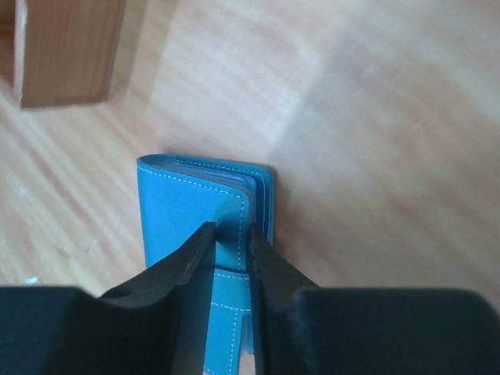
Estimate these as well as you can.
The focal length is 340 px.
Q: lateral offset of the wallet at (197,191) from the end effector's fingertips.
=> 1.5cm to the left.
